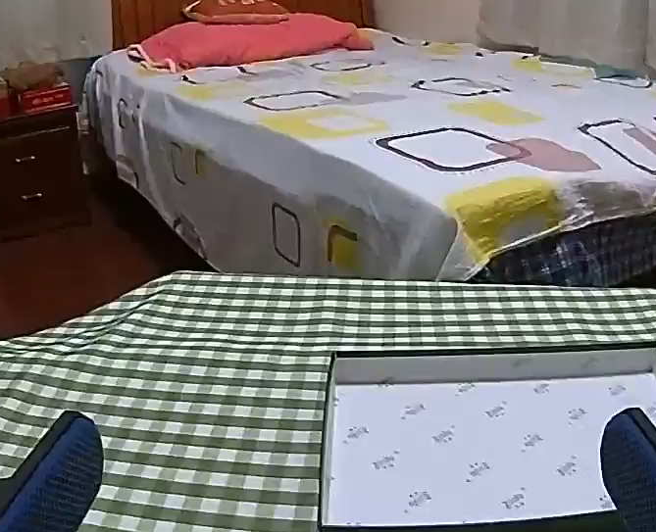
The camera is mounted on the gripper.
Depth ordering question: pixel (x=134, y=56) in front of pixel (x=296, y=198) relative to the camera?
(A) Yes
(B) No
B
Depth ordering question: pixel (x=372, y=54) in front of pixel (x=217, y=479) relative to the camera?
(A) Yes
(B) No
B
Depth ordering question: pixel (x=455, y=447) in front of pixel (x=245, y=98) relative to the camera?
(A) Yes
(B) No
A
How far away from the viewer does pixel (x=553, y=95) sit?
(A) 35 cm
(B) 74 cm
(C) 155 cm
C
